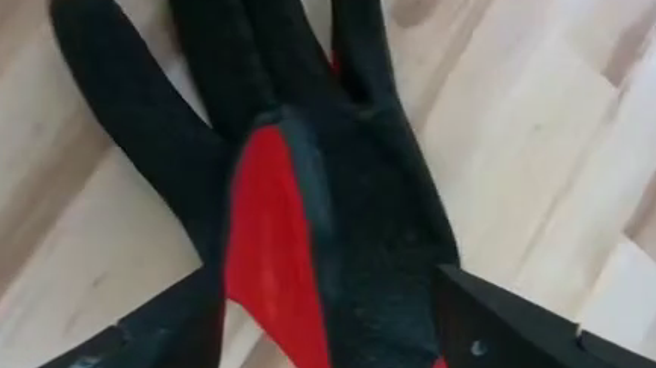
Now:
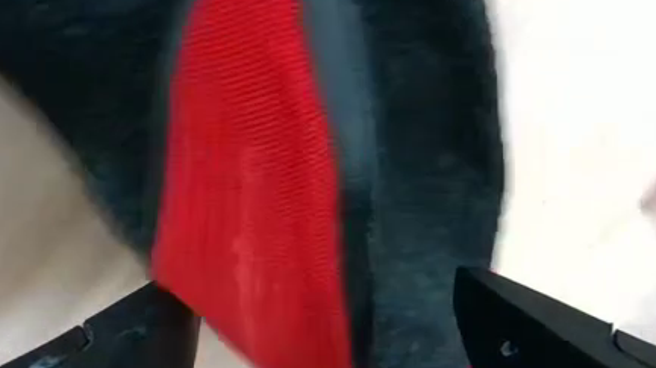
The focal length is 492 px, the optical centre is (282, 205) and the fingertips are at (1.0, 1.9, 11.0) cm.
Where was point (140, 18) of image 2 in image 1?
[220, 161]
